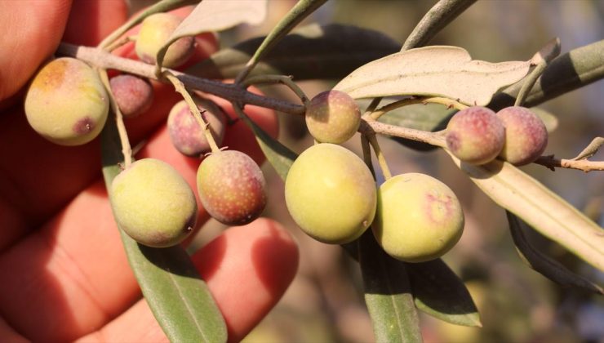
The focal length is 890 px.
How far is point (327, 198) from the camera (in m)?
0.144
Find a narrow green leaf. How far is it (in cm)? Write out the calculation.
Pixel: (166, 273)
Opposite edges: (103, 130), (202, 340)
Size in pixels = √((202 - 103)² + (340 - 130)²) = 232 px
Actual size ≈ 4.6 cm
Distance = focal length · actual size / size in pixels = 890 · 4.6 / 232 = 17.6 cm
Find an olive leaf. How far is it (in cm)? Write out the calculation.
Pixel: (303, 53)
Opposite edges: (187, 71), (397, 43)
Size in pixels = √((397 - 187)² + (71 - 43)²) = 212 px
Actual size ≈ 4.8 cm
Distance = focal length · actual size / size in pixels = 890 · 4.8 / 212 = 20.2 cm
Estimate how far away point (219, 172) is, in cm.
15.2
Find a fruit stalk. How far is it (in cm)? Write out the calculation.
Pixel: (117, 119)
Opposite edges: (103, 69), (131, 163)
Size in pixels = √((131 - 103)² + (163 - 69)²) = 98 px
Actual size ≈ 1.9 cm
Distance = focal length · actual size / size in pixels = 890 · 1.9 / 98 = 17.3 cm
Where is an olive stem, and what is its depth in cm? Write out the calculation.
Pixel: (240, 92)
Opposite edges: (57, 50), (442, 138)
Size in pixels = √((442 - 57)² + (138 - 50)²) = 395 px
Actual size ≈ 7.7 cm
Distance = focal length · actual size / size in pixels = 890 · 7.7 / 395 = 17.3 cm
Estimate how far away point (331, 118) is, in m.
0.153
